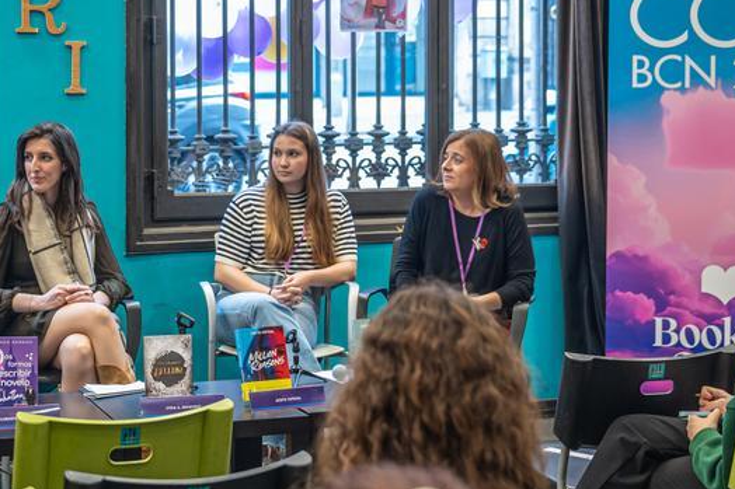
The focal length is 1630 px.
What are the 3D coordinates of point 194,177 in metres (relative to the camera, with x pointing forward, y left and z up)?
(6.38, 0.68, 0.27)

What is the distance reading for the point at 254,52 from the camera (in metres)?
6.52

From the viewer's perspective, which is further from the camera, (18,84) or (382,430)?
(18,84)

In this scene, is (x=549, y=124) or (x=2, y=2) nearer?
(x=2, y=2)

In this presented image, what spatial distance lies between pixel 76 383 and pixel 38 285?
0.50 metres

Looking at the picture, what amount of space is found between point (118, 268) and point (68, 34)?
1015 millimetres

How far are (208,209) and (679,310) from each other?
6.19 ft

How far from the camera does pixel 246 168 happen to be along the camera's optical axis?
649 centimetres

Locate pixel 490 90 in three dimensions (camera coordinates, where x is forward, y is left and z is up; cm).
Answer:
(698, -52, 65)

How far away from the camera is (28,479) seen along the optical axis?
3.28 meters

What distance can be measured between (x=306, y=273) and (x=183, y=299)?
0.69m

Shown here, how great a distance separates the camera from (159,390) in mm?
3984

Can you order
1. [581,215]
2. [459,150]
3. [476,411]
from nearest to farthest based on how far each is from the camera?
1. [476,411]
2. [459,150]
3. [581,215]

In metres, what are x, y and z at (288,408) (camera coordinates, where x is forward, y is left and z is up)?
(3.91, 0.19, -0.40)

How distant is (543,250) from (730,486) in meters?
3.52

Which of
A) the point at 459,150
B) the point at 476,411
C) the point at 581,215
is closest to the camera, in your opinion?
the point at 476,411

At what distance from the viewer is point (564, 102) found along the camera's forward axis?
6940mm

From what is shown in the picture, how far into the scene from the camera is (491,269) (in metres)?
5.85

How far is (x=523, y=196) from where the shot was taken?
6.95 m

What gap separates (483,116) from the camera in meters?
7.00

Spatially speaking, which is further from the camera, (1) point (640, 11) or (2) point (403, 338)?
(1) point (640, 11)

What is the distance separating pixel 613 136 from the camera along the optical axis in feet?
21.4

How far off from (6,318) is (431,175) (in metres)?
2.17
